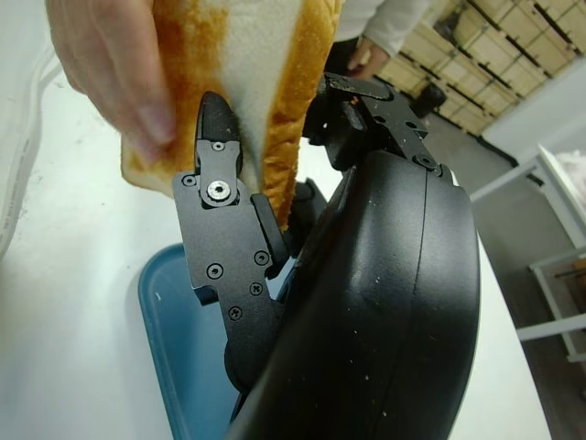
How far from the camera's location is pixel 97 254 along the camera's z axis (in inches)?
7.96

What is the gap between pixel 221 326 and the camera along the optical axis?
218mm

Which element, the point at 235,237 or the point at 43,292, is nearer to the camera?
the point at 235,237

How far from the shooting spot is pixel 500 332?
1.242 feet

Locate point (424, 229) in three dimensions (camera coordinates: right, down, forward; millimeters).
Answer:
(34, 3, 65)

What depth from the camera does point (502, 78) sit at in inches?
108.43

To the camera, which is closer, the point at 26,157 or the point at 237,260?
the point at 237,260

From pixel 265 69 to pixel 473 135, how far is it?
4113mm

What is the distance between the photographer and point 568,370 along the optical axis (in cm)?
190.8

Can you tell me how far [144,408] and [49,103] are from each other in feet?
0.871

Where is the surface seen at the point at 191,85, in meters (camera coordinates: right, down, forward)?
(-0.034, -0.049, 0.104)

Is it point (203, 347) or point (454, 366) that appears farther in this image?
point (203, 347)

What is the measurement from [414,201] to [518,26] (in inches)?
140.67

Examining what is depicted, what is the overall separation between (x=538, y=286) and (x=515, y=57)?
85.45 inches

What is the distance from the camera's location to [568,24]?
2273 millimetres

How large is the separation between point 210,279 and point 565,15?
12.236ft

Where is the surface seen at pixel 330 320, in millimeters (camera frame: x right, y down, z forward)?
(10, 21, 54)

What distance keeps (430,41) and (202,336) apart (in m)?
3.203

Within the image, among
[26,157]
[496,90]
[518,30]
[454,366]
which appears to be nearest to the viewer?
[454,366]

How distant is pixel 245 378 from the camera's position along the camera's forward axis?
0.204ft

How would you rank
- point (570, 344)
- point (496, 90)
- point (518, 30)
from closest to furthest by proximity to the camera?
point (570, 344) < point (518, 30) < point (496, 90)

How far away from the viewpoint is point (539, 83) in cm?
274.8

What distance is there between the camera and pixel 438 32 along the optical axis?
97.31 inches
